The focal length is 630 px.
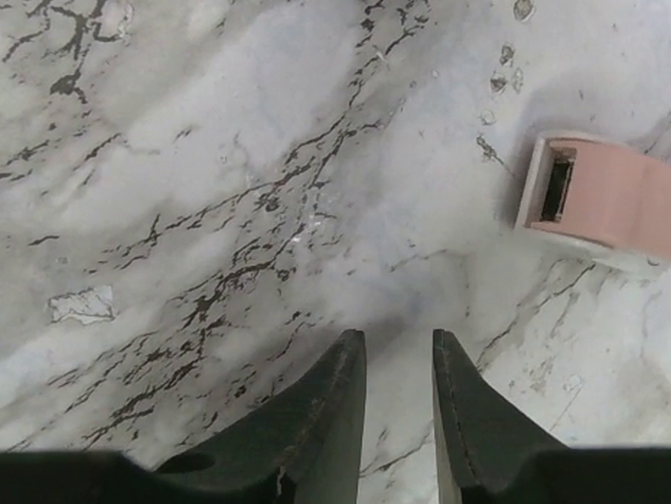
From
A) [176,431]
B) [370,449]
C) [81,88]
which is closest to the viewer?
[81,88]

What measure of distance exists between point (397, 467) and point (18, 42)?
0.133m

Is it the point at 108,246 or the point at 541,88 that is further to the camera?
the point at 541,88

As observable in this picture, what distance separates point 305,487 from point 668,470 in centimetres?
5.2

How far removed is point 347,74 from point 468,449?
0.300 ft

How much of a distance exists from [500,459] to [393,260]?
0.288 ft

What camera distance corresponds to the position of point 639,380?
0.662 feet

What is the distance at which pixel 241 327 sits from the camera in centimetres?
14.7

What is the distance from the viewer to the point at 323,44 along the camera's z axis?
0.137m

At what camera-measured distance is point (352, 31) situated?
5.43 inches

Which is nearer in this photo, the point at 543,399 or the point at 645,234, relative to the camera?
the point at 645,234

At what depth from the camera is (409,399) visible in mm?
169

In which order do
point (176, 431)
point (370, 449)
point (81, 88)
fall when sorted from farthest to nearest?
point (370, 449)
point (176, 431)
point (81, 88)

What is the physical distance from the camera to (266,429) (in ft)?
0.290

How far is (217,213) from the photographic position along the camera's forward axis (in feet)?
0.454

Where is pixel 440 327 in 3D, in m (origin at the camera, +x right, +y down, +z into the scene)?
(0.029, 0.020, 0.166)

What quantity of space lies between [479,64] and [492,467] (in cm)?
10.9

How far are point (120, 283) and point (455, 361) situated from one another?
70 millimetres

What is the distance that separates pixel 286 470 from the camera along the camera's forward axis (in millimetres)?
70

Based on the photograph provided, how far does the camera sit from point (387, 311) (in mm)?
159

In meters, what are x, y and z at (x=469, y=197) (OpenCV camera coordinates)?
(0.035, -0.014, 0.159)

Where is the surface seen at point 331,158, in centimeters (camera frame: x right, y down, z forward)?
(0.0, -2.1, 14.4)

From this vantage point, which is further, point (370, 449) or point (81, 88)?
point (370, 449)
